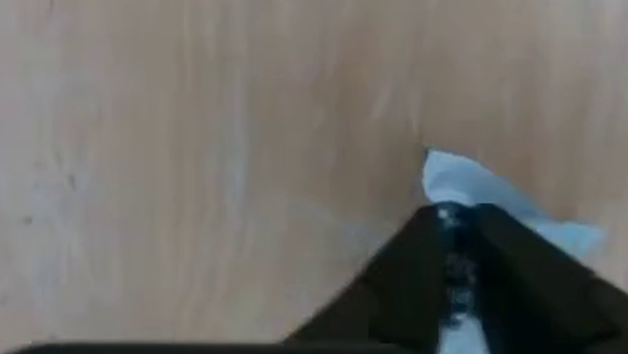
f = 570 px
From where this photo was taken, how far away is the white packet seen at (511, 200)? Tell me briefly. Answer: Its depth is about 4.0 in.
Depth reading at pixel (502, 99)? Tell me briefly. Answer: About 3.7 in.
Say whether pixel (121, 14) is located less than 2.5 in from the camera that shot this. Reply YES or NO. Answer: NO
